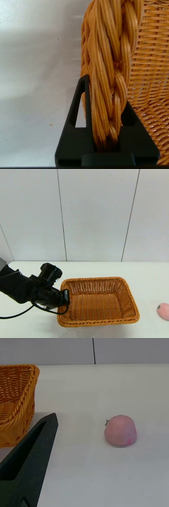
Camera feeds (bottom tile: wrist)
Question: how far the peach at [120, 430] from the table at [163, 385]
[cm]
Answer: About 26.9 centimetres.

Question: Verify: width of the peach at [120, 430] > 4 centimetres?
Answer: Yes.

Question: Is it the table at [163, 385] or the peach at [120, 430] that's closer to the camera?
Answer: The peach.

